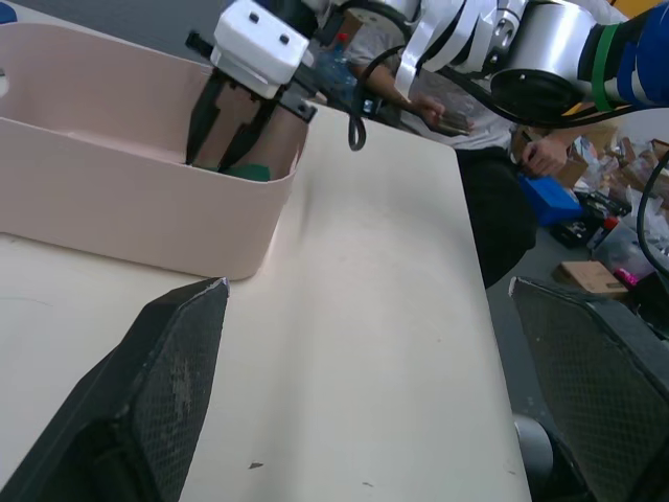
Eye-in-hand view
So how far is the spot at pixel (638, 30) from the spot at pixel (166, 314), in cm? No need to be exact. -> 35cm.
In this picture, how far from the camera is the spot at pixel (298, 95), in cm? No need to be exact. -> 25cm.
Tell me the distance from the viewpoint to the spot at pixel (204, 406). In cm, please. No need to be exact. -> 8cm.
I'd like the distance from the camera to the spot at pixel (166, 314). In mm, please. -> 70mm.
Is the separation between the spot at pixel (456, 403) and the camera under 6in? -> Nope.
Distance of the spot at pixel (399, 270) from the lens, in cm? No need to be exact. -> 37cm.
